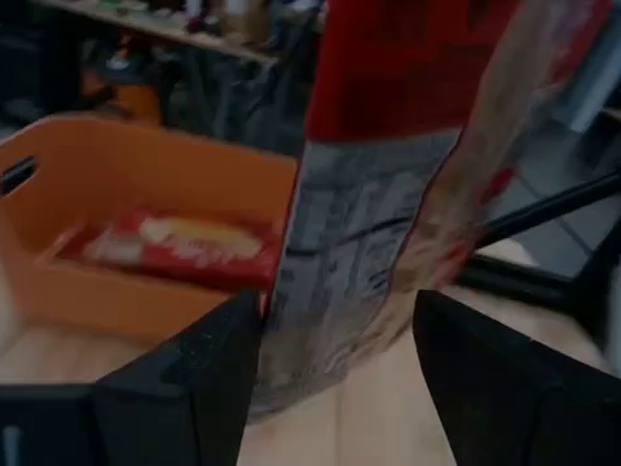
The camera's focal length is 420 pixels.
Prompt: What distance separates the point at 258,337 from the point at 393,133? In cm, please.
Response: Looks like 5.5 centimeters.

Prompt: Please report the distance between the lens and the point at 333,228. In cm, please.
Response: Looks like 9.1 centimeters.

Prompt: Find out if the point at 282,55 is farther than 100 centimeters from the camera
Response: yes

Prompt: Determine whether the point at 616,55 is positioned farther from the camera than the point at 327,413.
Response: yes

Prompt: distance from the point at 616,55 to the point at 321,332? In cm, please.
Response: My estimate is 639.7 centimeters.

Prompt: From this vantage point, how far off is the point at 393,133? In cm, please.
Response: Depth: 8.2 centimeters.

